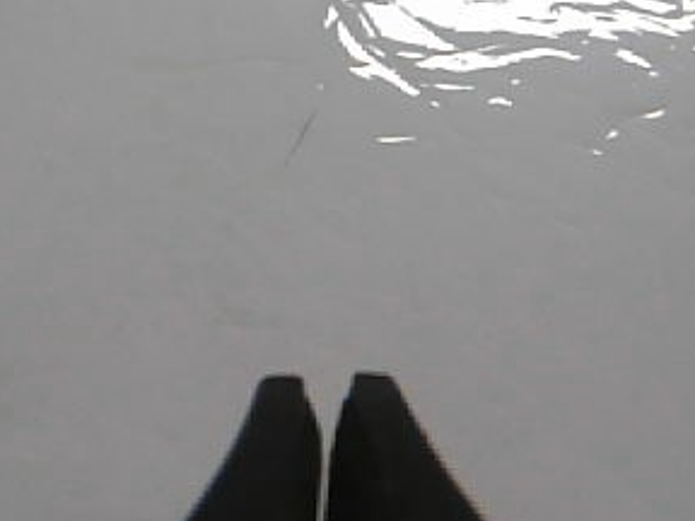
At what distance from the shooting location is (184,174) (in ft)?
0.917

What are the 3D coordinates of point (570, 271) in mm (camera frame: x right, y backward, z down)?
(50, -271, 2)

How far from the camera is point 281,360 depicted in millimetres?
266

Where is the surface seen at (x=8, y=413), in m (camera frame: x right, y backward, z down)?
(-0.074, -0.263, 0.033)

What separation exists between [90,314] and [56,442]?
2.8 centimetres

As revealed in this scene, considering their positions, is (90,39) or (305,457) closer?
(305,457)

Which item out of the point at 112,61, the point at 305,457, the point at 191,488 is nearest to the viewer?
the point at 305,457

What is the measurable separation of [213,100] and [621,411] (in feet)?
0.386

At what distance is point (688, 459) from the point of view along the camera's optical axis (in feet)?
0.848

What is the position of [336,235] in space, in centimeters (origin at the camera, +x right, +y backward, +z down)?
(-0.3, -27.4, -0.6)

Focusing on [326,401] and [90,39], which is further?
[90,39]

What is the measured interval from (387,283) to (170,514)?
68 mm

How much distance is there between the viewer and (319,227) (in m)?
0.275

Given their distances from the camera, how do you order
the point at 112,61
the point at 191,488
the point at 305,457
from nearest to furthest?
1. the point at 305,457
2. the point at 191,488
3. the point at 112,61

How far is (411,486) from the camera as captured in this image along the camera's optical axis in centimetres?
9.3

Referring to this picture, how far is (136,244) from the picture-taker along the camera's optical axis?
10.80 inches

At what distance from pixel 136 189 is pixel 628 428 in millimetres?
122

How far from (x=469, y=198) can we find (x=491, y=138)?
1.6 centimetres

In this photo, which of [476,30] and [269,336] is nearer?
[269,336]

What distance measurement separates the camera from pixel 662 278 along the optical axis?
0.887 feet

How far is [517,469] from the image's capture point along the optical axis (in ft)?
0.848

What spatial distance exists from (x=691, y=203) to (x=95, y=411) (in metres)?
0.142

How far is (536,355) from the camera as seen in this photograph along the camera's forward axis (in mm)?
265
